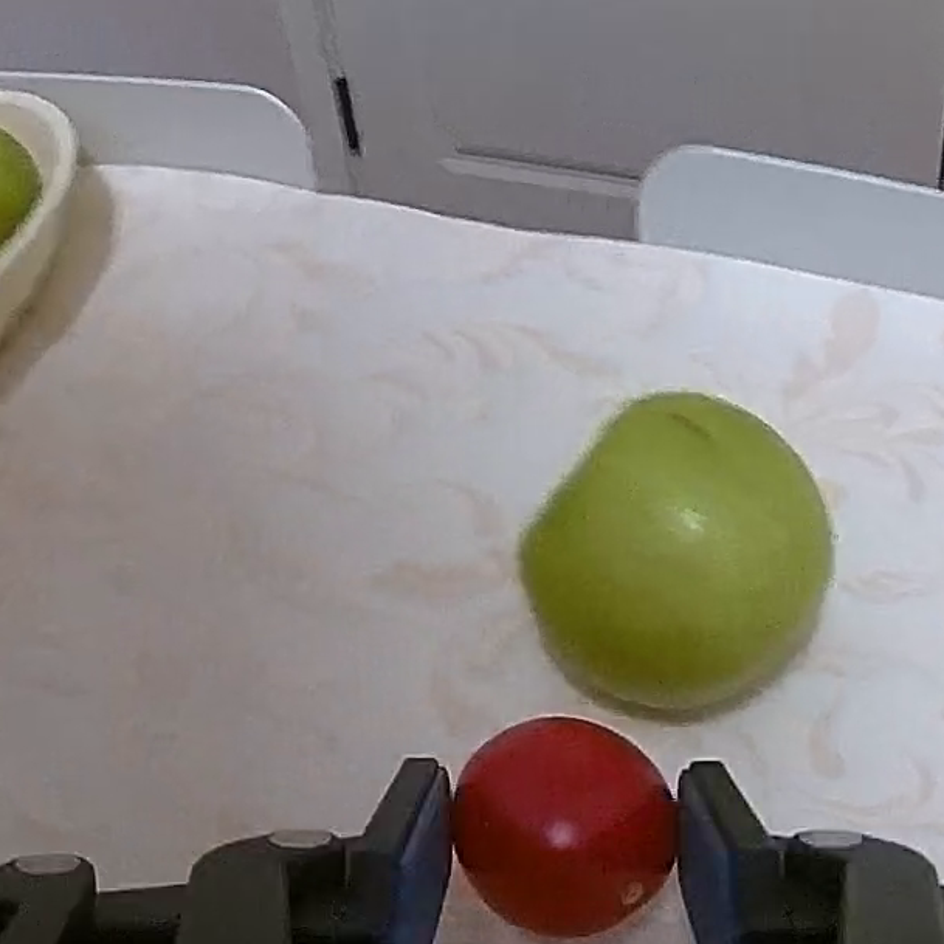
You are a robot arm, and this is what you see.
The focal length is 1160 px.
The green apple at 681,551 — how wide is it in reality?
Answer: I'd estimate 5 centimeters.
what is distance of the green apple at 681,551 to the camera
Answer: 18 centimeters from the camera.
